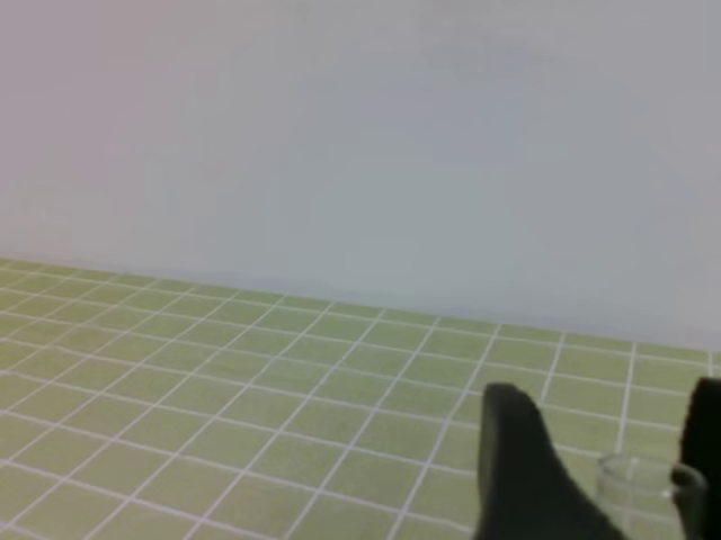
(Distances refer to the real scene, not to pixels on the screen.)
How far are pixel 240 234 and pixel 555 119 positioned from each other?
11.18 inches

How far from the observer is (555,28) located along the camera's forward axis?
0.442 meters

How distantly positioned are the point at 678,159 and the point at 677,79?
0.051m

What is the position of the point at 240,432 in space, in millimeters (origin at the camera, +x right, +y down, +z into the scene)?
(-66, 88, 419)

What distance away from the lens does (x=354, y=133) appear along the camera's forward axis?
1.724ft

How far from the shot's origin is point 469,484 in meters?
0.365

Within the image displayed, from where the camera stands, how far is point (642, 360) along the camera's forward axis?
0.480m

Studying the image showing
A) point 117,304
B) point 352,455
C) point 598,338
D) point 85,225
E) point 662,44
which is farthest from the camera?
point 85,225

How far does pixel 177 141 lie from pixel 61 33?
5.39 inches

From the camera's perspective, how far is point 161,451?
40.7 cm

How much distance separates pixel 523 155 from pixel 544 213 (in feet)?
0.147

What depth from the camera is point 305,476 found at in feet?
1.240

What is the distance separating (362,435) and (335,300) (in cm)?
19.6

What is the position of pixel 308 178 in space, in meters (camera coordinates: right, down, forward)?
(-0.033, -0.090, 0.558)

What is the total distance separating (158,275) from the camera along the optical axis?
0.667 meters

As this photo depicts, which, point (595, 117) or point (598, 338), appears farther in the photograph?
point (598, 338)

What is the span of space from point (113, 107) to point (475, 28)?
32.7 cm

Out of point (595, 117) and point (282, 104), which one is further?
point (282, 104)

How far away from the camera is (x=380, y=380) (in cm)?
46.4

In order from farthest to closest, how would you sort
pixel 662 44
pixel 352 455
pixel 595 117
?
1. pixel 595 117
2. pixel 662 44
3. pixel 352 455

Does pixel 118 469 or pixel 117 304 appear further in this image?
pixel 117 304

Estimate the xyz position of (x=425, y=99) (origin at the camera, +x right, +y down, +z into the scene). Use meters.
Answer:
(0.055, -0.136, 0.493)

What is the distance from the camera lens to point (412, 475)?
374 millimetres
